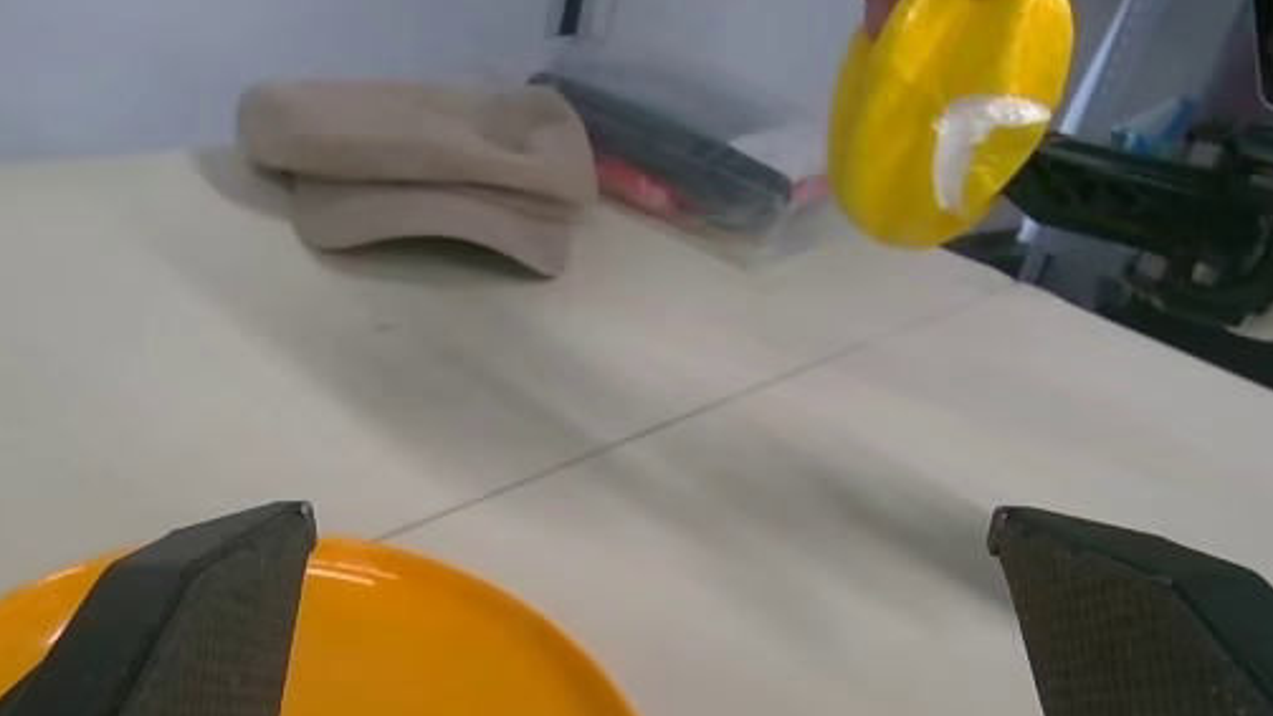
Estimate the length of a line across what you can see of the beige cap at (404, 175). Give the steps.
True span ≈ 19.3 cm
Edges: (272, 171), (596, 182)
Span in pixels = √((596 − 272)² + (182 − 171)²) = 324 px
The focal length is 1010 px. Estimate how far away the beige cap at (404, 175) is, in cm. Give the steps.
Distance from the camera = focal length × true span ÷ span in pixels = 1010 × 19.3 ÷ 324 = 60.2 cm
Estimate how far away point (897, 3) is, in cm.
30.8
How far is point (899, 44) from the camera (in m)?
0.304
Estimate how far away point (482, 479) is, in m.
0.397
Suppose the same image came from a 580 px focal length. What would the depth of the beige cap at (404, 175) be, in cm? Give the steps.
Distance from the camera = focal length × true span ÷ span in pixels = 580 × 19.3 ÷ 324 = 34.5 cm
